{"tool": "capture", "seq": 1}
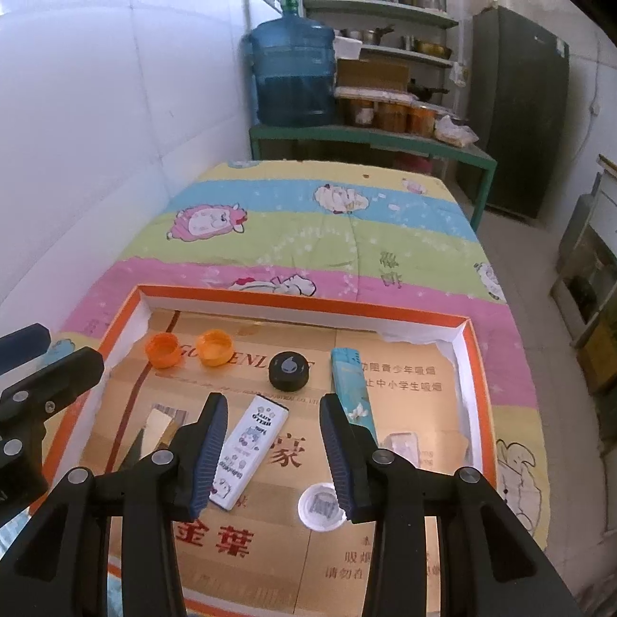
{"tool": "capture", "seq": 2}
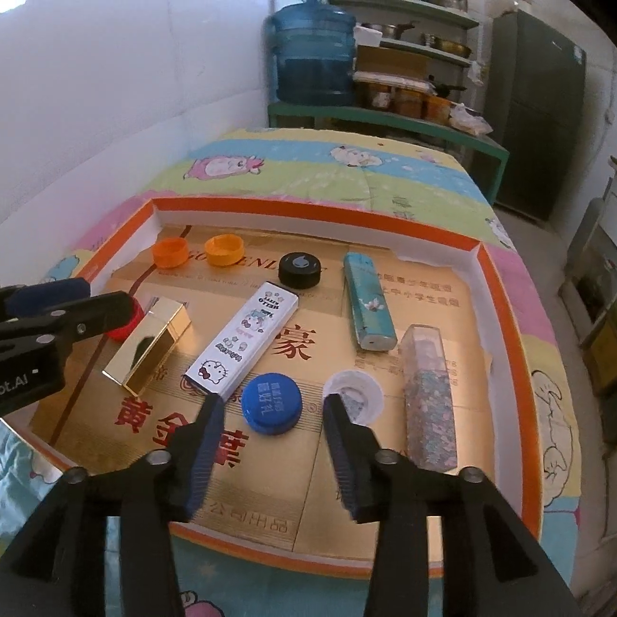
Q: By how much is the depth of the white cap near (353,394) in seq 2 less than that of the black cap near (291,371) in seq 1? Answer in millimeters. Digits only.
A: 68
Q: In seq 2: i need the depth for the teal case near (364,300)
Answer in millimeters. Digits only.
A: 174
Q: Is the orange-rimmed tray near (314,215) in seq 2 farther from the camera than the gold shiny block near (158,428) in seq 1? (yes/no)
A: yes
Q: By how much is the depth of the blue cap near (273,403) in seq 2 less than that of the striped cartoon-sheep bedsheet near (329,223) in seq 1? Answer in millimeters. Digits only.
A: 229
